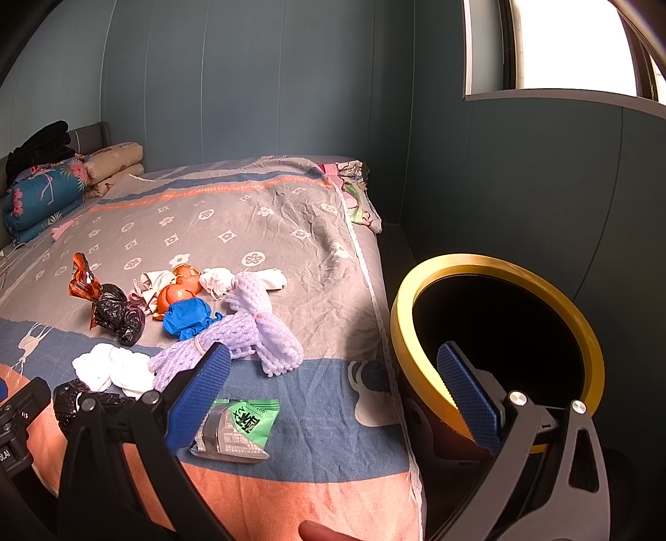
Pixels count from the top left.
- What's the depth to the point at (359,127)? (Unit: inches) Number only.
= 58.1
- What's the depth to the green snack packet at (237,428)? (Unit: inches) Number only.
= 6.1
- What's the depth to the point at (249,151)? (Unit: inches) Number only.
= 62.5
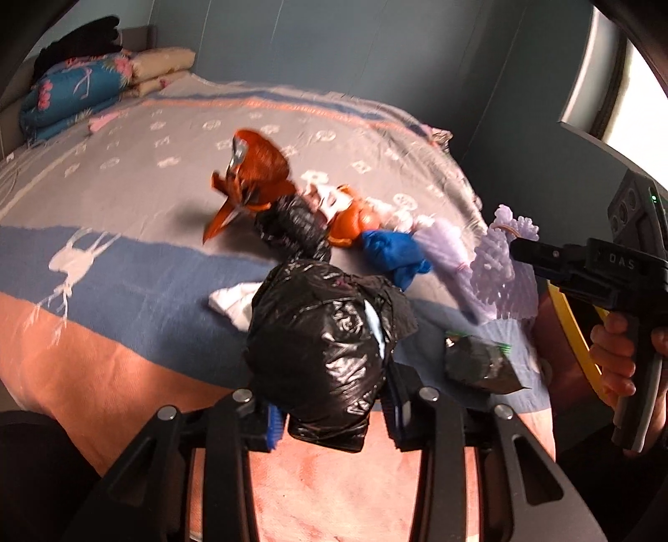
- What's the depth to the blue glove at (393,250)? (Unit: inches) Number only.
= 10.0
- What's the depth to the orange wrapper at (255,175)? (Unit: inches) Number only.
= 8.0
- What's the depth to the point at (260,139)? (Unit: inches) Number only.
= 7.3
